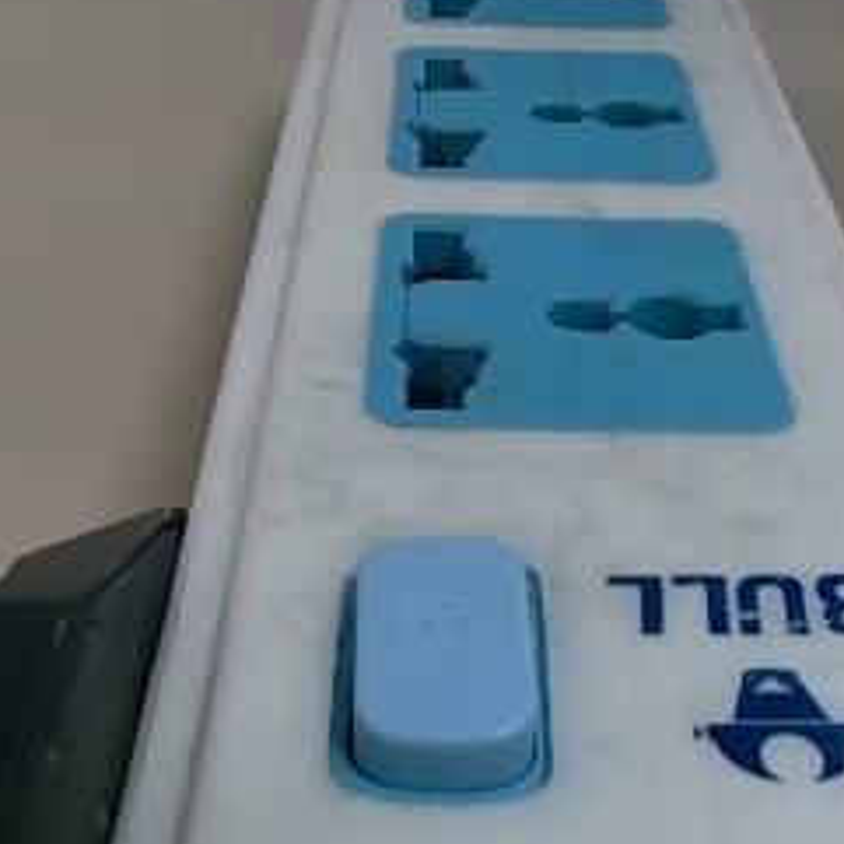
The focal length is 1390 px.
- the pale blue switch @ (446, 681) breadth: 1.1 centimetres
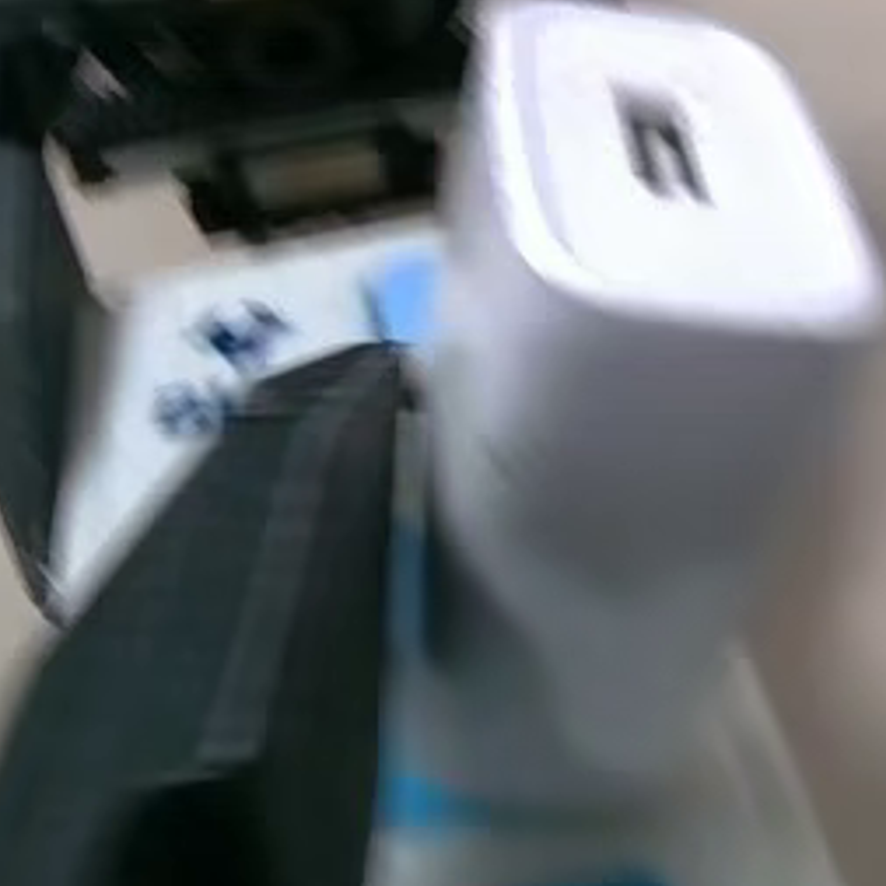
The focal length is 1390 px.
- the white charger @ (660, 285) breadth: 2.5 centimetres
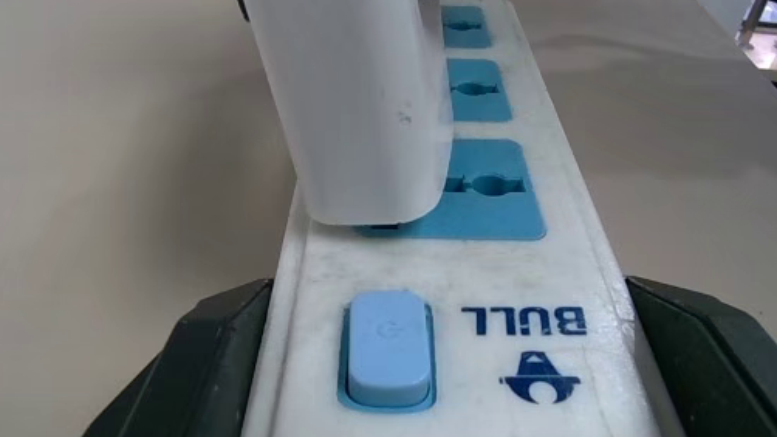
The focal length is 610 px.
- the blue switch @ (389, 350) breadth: 1.2 centimetres
